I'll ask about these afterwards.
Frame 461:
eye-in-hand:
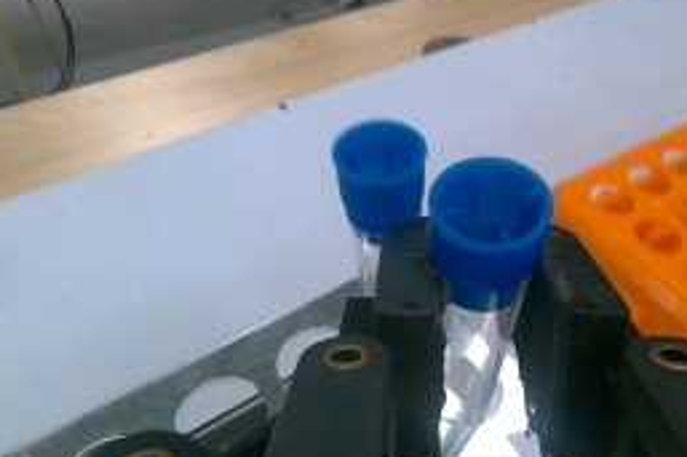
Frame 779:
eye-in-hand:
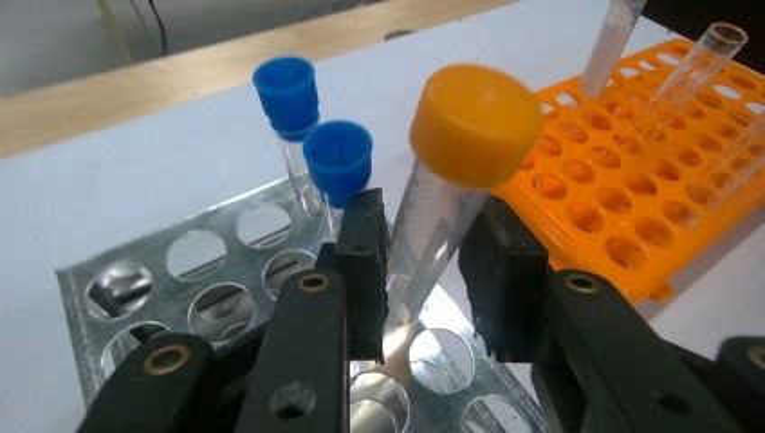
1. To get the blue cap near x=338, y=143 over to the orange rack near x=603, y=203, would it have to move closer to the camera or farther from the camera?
farther
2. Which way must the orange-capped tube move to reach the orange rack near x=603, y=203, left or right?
right
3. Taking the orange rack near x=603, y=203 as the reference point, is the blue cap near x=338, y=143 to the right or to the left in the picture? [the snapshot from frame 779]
left
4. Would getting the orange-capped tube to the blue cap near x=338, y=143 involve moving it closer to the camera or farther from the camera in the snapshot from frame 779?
farther
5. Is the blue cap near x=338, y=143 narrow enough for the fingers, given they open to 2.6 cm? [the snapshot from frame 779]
yes
